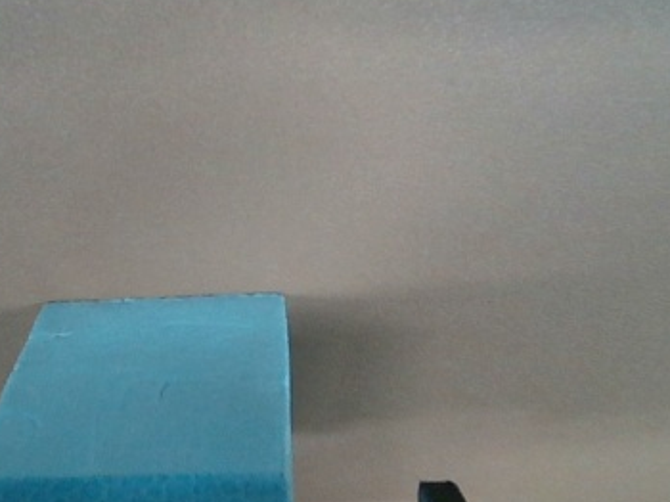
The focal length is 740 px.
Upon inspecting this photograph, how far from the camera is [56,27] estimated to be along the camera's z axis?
5.74 inches

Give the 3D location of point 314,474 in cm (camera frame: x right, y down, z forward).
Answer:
(-0.6, 6.1, 20.5)

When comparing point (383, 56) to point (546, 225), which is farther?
point (546, 225)

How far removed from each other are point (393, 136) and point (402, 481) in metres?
0.100

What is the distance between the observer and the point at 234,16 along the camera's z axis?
0.490 feet

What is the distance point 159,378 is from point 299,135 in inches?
2.36

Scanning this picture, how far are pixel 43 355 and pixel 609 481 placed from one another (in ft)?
0.519

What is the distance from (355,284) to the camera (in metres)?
0.181

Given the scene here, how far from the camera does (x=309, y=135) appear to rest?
0.163 m

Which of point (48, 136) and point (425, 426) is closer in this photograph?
point (48, 136)

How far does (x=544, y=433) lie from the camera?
20.8 cm

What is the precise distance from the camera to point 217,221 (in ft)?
0.556

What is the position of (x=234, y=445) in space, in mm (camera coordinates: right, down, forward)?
(-18, 34, 132)

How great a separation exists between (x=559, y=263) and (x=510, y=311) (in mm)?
17

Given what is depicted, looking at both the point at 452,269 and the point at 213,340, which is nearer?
the point at 213,340

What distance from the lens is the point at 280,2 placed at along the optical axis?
0.490 ft

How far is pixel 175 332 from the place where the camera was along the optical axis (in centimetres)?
16.4

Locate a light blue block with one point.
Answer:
(144, 479)
